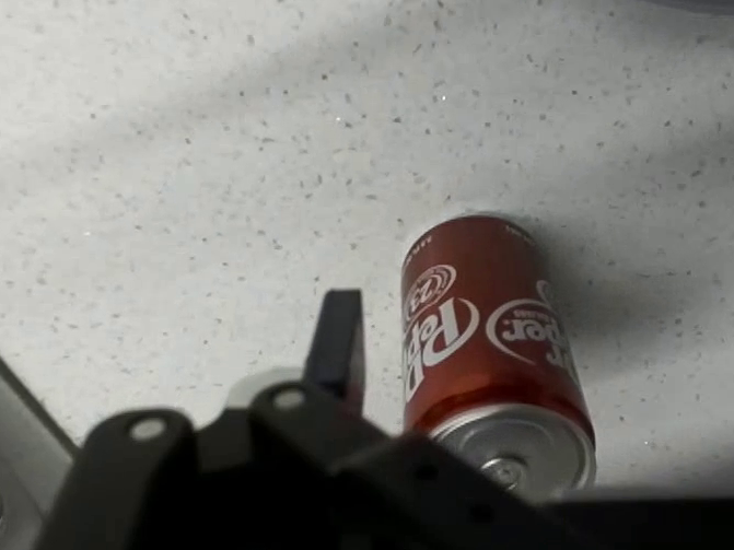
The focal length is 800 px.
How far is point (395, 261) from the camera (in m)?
0.315
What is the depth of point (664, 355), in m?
0.346
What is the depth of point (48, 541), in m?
0.085
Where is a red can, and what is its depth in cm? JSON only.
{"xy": [496, 401], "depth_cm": 21.8}
